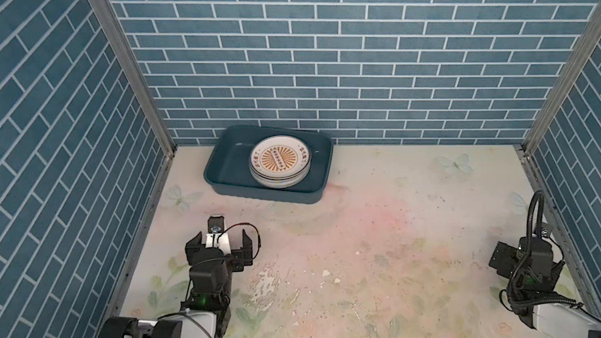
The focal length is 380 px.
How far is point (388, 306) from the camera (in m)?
0.906
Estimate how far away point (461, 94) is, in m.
1.127
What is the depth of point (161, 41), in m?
1.002
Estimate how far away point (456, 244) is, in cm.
102.2
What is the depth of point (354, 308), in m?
0.898
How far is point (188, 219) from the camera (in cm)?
108.3
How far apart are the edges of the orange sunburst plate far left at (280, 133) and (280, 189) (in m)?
0.193
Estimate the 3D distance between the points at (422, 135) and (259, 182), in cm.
55.6
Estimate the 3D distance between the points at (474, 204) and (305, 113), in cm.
58.0
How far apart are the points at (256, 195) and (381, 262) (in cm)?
41.7
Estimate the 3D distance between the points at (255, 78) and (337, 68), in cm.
24.1
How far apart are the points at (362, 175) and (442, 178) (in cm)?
24.9
